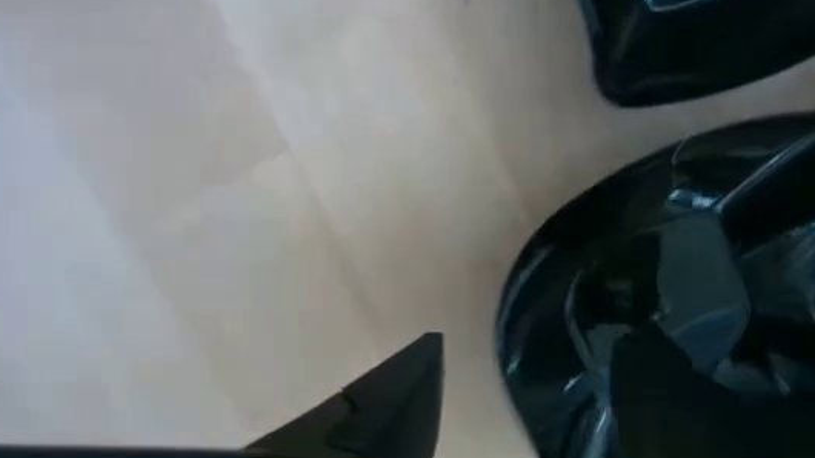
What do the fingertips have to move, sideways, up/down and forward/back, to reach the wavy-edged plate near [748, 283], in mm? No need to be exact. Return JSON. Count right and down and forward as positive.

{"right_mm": 62, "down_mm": -7, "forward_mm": 26}

